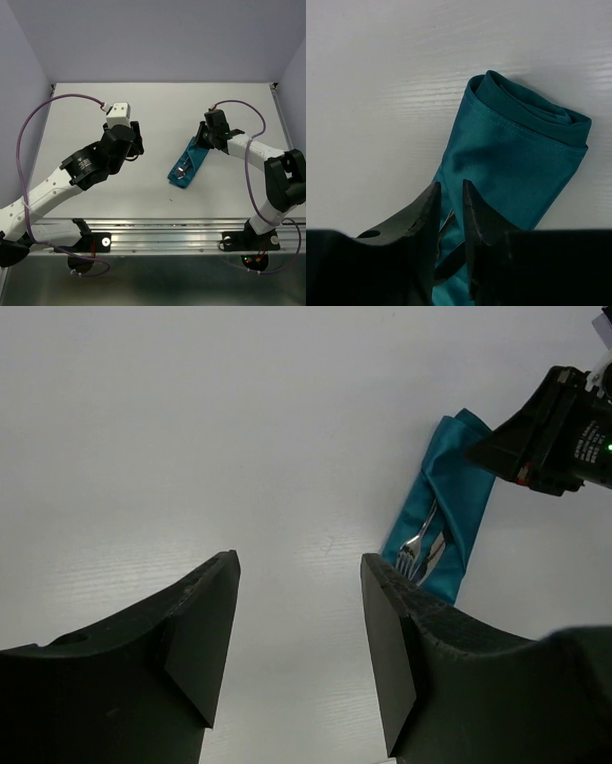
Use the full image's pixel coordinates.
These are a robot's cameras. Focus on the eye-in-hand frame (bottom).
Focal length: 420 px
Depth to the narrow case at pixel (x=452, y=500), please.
around 18.1 inches
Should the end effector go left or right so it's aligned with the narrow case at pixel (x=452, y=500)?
right
